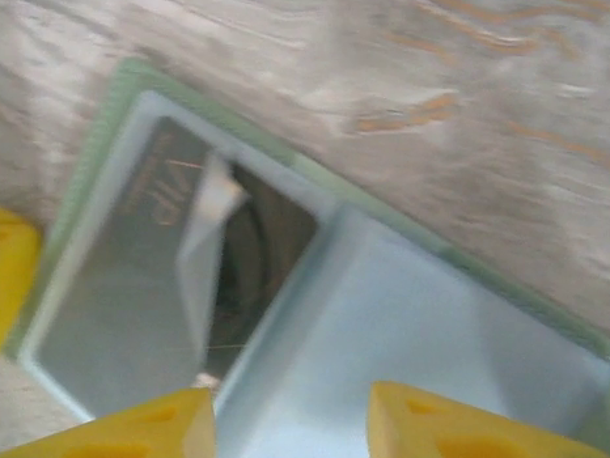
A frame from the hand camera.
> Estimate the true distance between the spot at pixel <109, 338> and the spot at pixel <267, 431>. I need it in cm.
5.7
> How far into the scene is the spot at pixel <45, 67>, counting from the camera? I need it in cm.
15.7
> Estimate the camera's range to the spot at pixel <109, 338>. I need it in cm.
15.5
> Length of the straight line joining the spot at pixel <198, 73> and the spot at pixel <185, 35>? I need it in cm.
1.2
